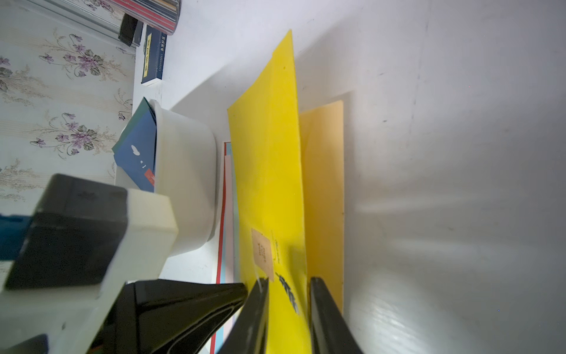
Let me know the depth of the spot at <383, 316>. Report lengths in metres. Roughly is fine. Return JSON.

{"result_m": 0.10}

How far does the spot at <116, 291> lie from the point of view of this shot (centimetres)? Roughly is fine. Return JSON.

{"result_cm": 9}

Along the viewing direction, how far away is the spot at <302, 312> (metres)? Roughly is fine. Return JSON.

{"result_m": 0.09}

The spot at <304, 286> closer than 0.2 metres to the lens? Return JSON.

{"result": true}

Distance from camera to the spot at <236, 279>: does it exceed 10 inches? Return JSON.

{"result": false}

